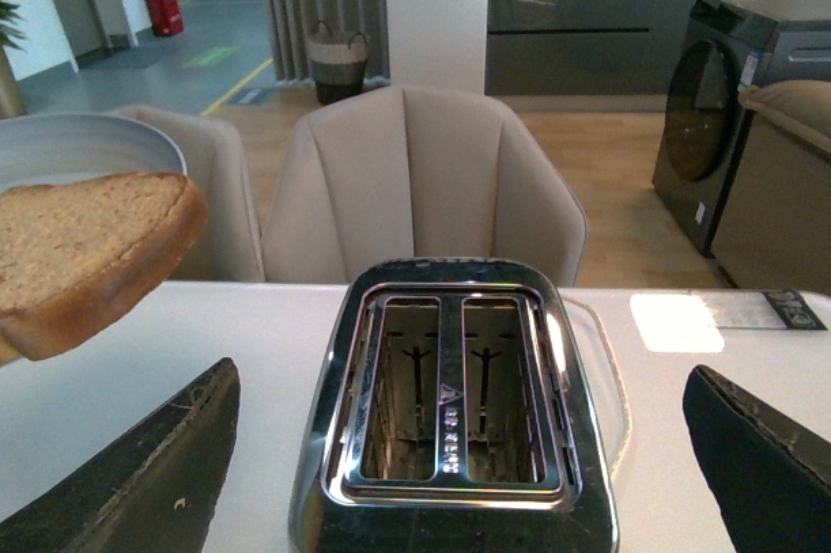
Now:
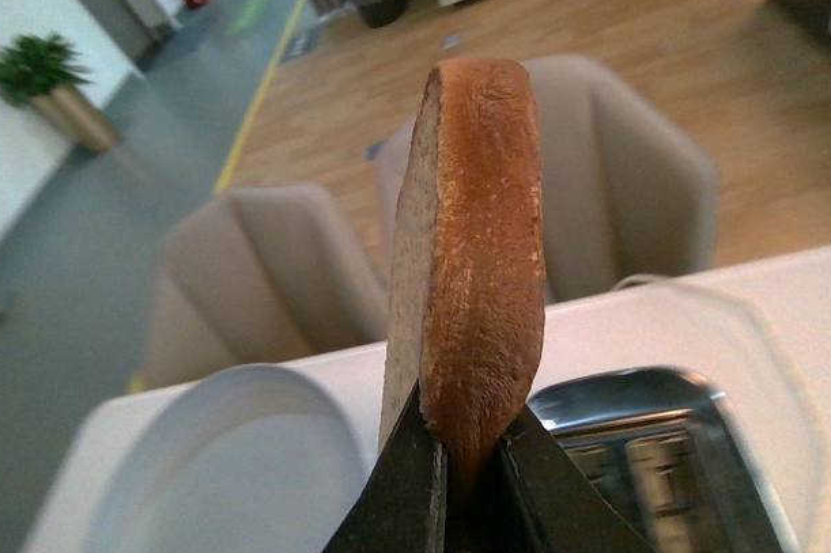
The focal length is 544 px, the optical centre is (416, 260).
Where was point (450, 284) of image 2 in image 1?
moved
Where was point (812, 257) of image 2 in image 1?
[649, 291]
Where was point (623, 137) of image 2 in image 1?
[519, 173]
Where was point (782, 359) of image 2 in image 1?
[610, 354]
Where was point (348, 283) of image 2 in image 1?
[228, 218]
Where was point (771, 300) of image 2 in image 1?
[611, 313]
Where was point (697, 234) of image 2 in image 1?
[561, 277]
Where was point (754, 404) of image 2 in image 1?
hidden
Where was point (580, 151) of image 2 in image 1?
[480, 176]
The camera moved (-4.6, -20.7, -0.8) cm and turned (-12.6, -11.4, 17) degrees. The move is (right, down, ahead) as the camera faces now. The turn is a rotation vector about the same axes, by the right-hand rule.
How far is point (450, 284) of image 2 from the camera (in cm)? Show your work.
In image 1: it moved, so can't triangulate
Depth by eye ~ 8.0 cm
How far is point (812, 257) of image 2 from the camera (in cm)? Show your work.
In image 1: (649, 291)
Lens distortion: small
Without the rotation = (649, 291) rotated by (12.6, 11.4, -17) degrees = (778, 70)
Parallax in y = 70 - 257 = -187 px
Pixels from centre = 70 - 260 = -190 px
Depth = (focal length * move down - pixels from centre * move ahead) / parallax = (544 * (-20.7) - (-190) * (-0.8)) / (-187) = (-11260.8 - 152) / (-187) = -11412.8 / (-187) = 61.0 cm
